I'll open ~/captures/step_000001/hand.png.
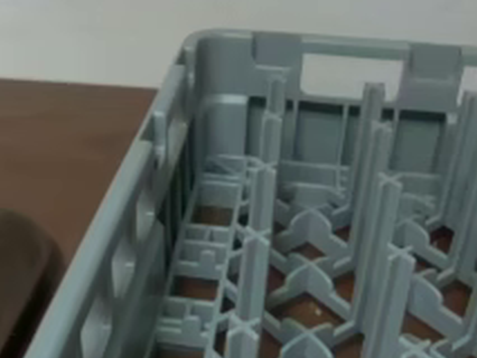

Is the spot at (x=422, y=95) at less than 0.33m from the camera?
No.
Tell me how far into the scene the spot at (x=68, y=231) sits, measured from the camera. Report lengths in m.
0.426m.
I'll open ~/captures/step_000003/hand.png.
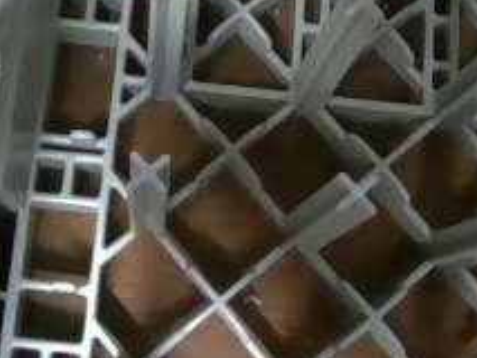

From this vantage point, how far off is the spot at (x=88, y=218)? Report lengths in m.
0.265m.
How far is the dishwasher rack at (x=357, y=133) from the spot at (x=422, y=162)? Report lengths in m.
0.027m.
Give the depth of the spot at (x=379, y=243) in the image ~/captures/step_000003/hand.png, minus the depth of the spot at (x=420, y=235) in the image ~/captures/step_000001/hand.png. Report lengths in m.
-0.142m.
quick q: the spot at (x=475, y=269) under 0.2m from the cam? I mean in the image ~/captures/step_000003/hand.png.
No.
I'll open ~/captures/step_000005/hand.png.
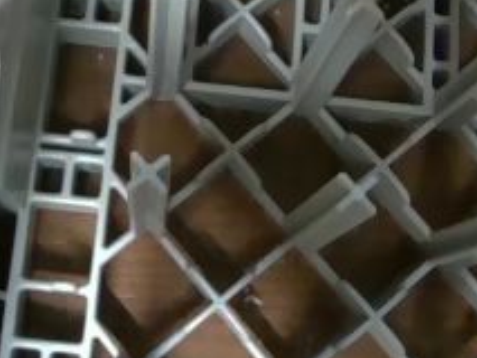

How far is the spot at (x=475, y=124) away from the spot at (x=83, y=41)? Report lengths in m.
0.151m.
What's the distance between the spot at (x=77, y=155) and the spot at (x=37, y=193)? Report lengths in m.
0.020m.
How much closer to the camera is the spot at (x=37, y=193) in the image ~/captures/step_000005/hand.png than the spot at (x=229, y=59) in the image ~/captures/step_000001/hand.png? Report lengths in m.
0.189m.
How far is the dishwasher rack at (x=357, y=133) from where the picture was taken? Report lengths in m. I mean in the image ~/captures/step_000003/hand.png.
0.279m.
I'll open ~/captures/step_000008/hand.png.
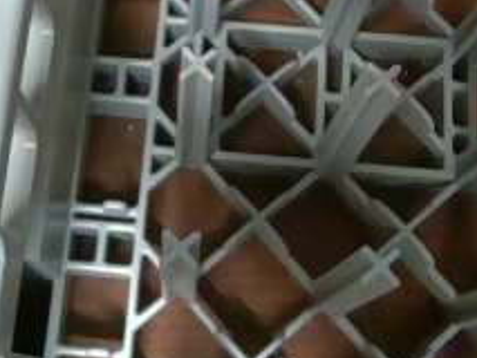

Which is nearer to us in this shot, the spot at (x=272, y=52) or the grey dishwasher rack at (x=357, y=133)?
The grey dishwasher rack at (x=357, y=133).
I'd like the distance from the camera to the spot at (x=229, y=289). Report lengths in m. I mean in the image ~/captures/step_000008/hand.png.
0.278m.
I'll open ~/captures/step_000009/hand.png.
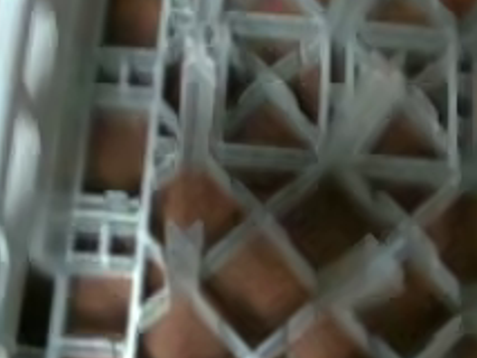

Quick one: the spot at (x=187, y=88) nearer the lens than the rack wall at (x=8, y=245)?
No.
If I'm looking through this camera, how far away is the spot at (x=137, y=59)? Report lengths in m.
0.287m.
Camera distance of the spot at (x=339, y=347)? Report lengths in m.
0.274m.
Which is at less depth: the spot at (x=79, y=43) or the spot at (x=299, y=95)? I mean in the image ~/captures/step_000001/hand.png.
The spot at (x=299, y=95).
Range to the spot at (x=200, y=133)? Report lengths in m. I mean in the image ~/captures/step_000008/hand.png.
0.259m.
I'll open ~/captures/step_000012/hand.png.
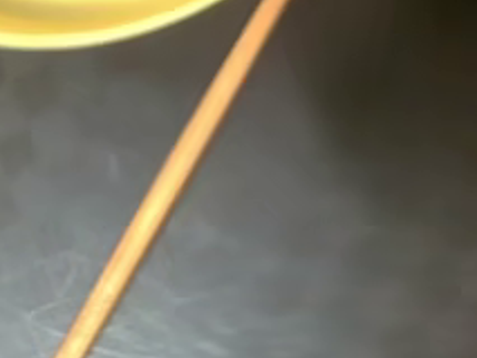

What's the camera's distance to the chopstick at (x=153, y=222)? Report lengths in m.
0.196m.
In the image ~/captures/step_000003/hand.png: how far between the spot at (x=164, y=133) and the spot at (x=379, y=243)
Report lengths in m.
0.089m.
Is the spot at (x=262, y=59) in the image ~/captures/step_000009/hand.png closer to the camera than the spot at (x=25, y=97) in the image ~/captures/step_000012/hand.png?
No.
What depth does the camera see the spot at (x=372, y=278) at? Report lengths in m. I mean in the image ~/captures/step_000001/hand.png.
0.345m.
